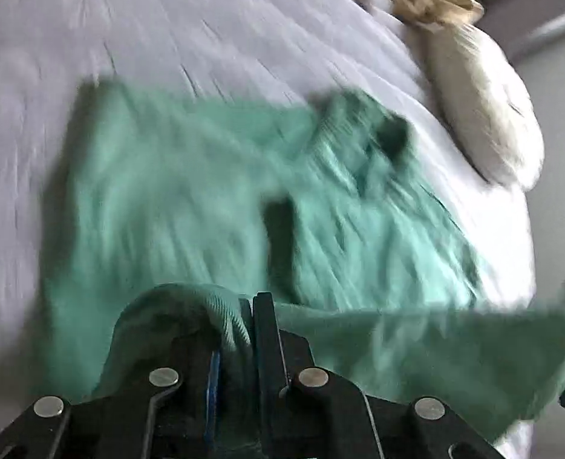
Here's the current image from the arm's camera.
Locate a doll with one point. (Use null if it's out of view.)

null

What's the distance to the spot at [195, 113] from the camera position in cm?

26.5 cm

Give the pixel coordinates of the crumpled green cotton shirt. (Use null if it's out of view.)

[176, 206]

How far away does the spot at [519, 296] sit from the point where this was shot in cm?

66.1 cm

